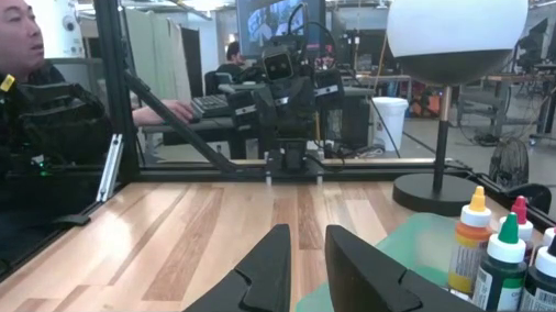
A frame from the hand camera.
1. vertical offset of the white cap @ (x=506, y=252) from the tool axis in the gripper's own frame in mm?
To line the gripper up with the white cap @ (x=506, y=252) in its own frame, it must move 109 mm down.
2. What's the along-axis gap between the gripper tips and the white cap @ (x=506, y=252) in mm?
Along where the gripper points, the separation between its tips and the white cap @ (x=506, y=252) is 163 mm.
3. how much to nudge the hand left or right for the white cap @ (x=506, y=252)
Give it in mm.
Taken left-right from the claw, the white cap @ (x=506, y=252) is located 187 mm to the right.
